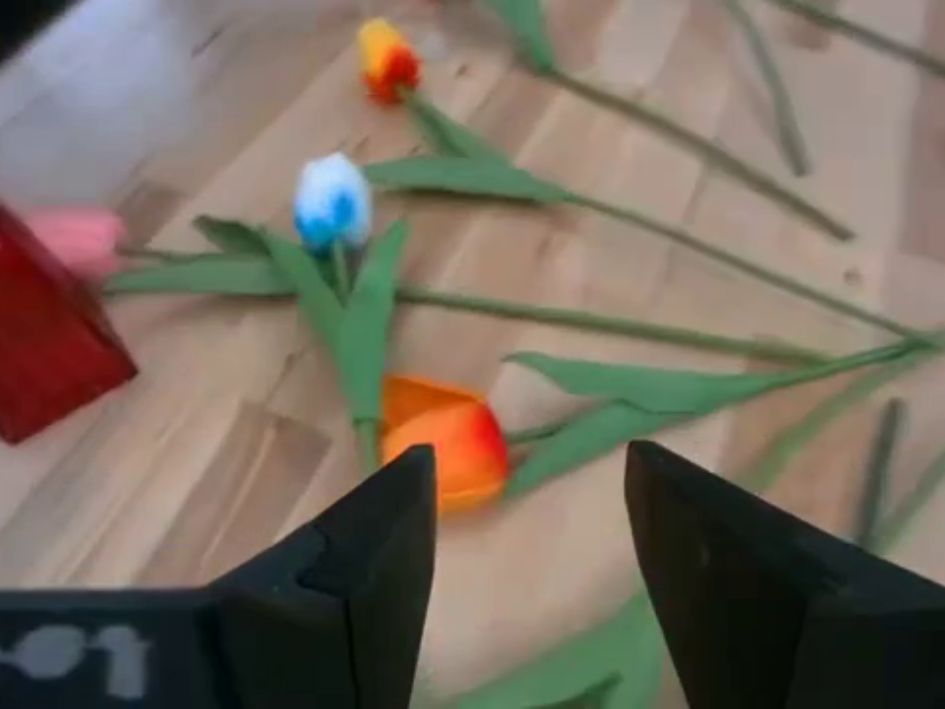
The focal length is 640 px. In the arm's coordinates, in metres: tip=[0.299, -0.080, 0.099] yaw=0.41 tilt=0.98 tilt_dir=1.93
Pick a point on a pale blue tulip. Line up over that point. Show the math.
Pale blue tulip: at (331, 193)
Going straight down, the gripper lands at: (489, 627)
Gap right in the image ≈ -0.066 m
Gap up in the image ≈ 0.159 m
Image right, in the arm's axes = (cos(yaw), sin(yaw)) = (cos(0.41), sin(0.41)) = (0.917, 0.399)
Image up, in the arm's axes = (-sin(yaw), cos(yaw)) = (-0.399, 0.917)
Move = gap right × image right + gap up × image up = -0.066 × (0.917, 0.399) + 0.159 × (-0.399, 0.917) = (-0.124, 0.119) m
New position = tip + move = (0.299, -0.080) + (-0.124, 0.119) = (0.175, 0.039) m
Distance to move = √((-0.124)² + 0.119²) = 0.172 m
Lined up already (within 0.02 m)? 0.172 ≥ 0.02, so no
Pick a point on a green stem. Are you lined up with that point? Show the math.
Green stem: at (721, 158)
Going straight down, the gripper lands at: (489, 627)
Gap right in the image ≈ 0.120 m
Gap up in the image ≈ 0.224 m
Image right, in the arm's axes = (cos(yaw), sin(yaw)) = (cos(0.41), sin(0.41)) = (0.917, 0.399)
Image up, in the arm's axes = (-sin(yaw), cos(yaw)) = (-0.399, 0.917)
Move = gap right × image right + gap up × image up = 0.120 × (0.917, 0.399) + 0.224 × (-0.399, 0.917) = (0.021, 0.253) m
New position = tip + move = (0.299, -0.080) + (0.021, 0.253) = (0.320, 0.173) m
Distance to move = √(0.021² + 0.253²) = 0.254 m
Lined up (within 0.02 m)? 0.254 ≥ 0.02, so no
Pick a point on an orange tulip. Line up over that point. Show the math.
Orange tulip: at (438, 414)
Going straight down, the gripper lands at: (489, 627)
Gap right in the image ≈ -0.018 m
Gap up in the image ≈ 0.058 m
Image right, in the arm's axes = (cos(yaw), sin(yaw)) = (cos(0.41), sin(0.41)) = (0.917, 0.399)
Image up, in the arm's axes = (-sin(yaw), cos(yaw)) = (-0.399, 0.917)
Move = gap right × image right + gap up × image up = -0.018 × (0.917, 0.399) + 0.058 × (-0.399, 0.917) = (-0.040, 0.046) m
New position = tip + move = (0.299, -0.080) + (-0.040, 0.046) = (0.259, -0.034) m
Distance to move = √((-0.040)² + 0.046²) = 0.061 m
Lined up already (within 0.02 m)? 0.061 ≥ 0.02, so no
